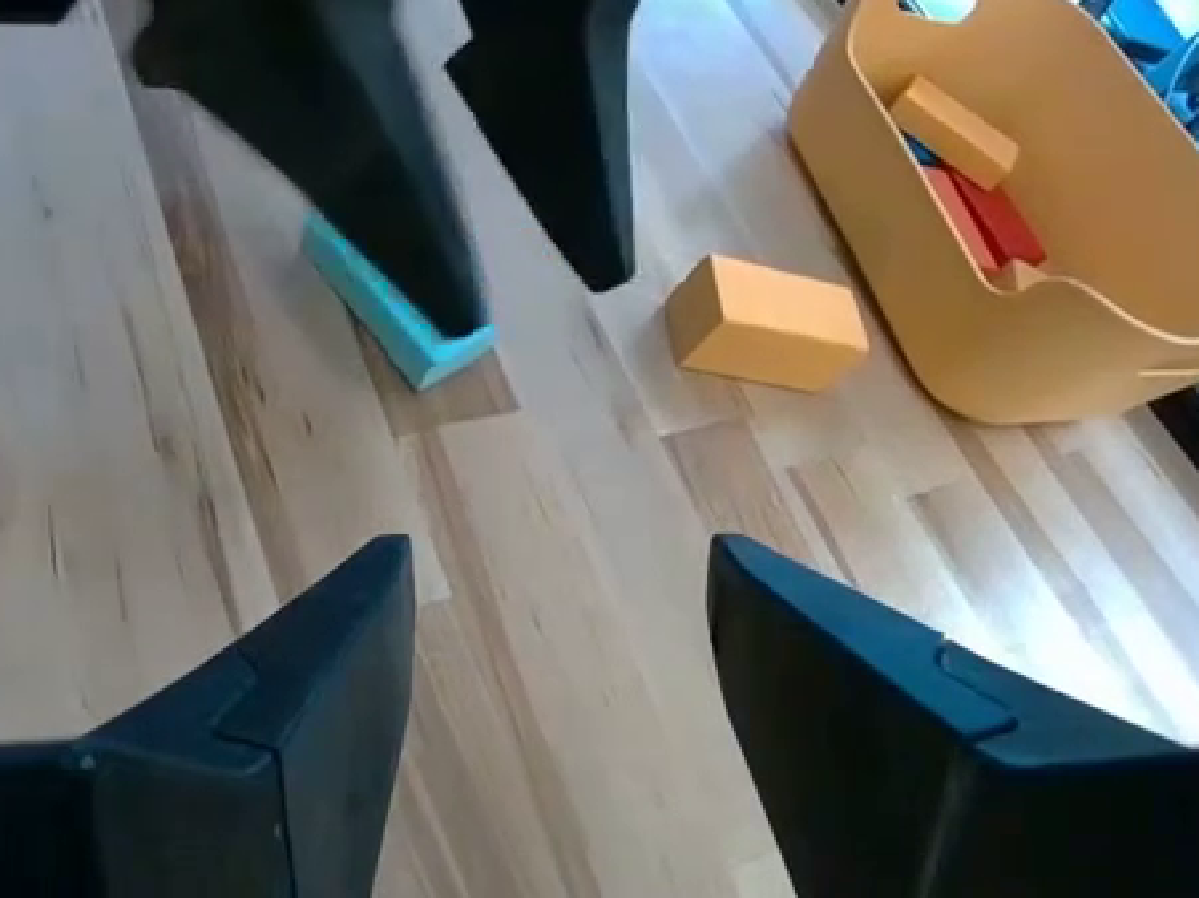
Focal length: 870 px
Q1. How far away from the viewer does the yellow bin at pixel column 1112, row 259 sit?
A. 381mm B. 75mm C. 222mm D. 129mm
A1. A

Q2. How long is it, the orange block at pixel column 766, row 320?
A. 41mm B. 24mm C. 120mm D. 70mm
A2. D

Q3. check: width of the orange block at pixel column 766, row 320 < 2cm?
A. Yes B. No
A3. B

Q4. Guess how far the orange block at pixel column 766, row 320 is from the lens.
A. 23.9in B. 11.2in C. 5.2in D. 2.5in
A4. B

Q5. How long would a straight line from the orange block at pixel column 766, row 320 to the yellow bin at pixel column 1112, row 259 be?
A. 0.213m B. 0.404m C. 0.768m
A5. A

